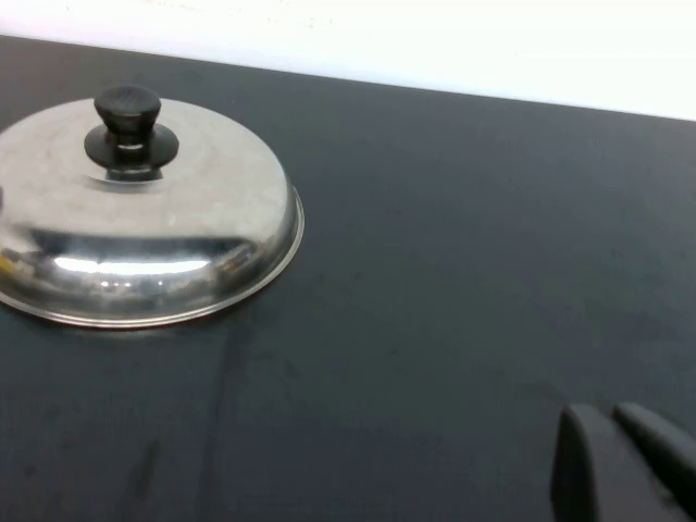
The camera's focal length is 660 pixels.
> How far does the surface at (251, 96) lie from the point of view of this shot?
approx. 53.6 centimeters
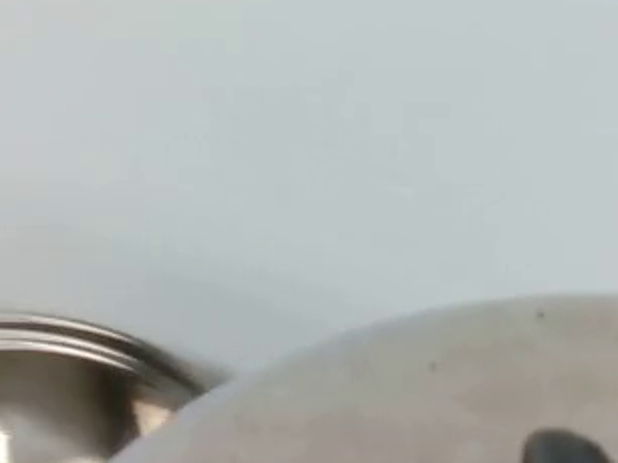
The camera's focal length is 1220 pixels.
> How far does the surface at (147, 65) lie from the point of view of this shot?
approx. 51.9 centimeters
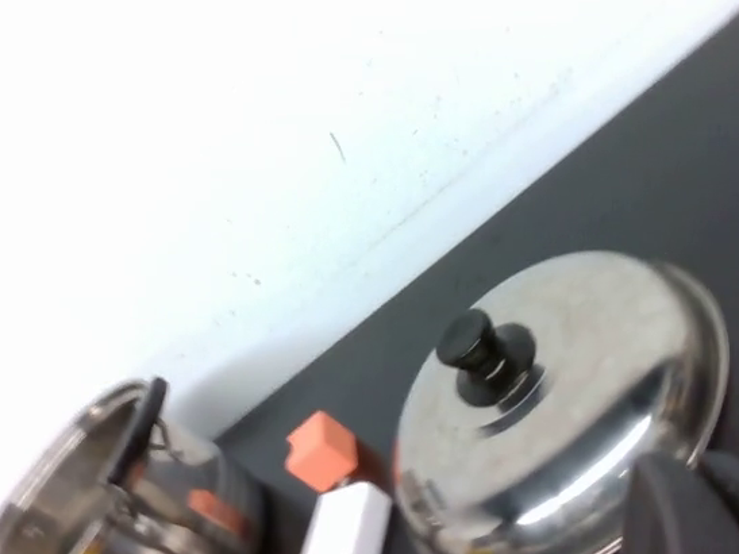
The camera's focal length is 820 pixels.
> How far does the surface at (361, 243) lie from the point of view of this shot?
approx. 68.6 centimeters
